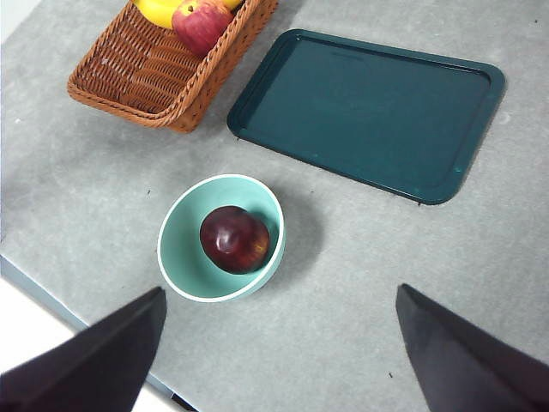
Prompt: How far is it from the point at (413,196) over to the point at (473,345)?
A) 16 inches
B) 11 inches
Response: B

Prompt: I need to know which is nearer the camera, the point at (413,196) or the point at (55,215).
A) the point at (413,196)
B) the point at (55,215)
Response: A

Prompt: How far away does the point at (473,345) sit from the point where this was shot?
A) 3 inches
B) 2 inches
Response: A

Prompt: Not the pixel distance, the real one: how far is the point at (55,215) from the point at (478,238)?
A) 29 inches
B) 44 inches
C) 12 inches
D) 19 inches
Response: D

Prompt: The point at (3,81) to the point at (298,84), how far?
A) 33 inches
B) 21 inches
C) 52 inches
Response: B

